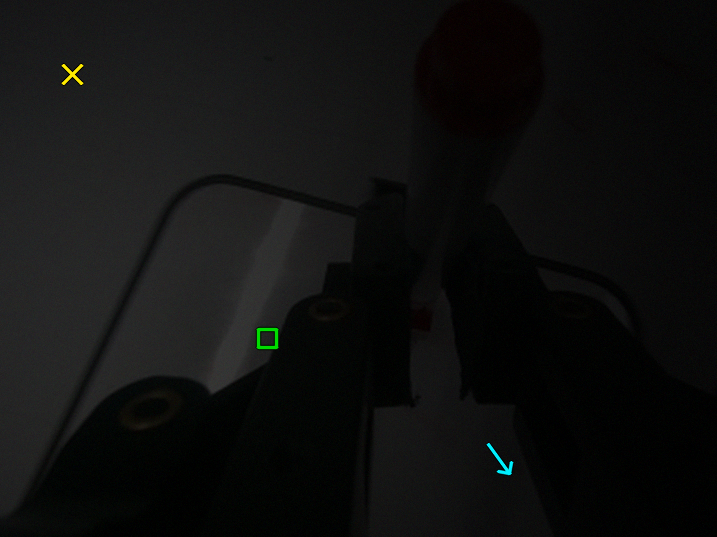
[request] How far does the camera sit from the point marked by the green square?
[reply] approximately 6.1 inches
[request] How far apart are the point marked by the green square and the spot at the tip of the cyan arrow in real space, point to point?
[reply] approximately 3.3 inches
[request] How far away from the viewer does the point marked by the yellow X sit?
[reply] approximately 8.0 inches
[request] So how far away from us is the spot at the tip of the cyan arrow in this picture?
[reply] approximately 5.3 inches
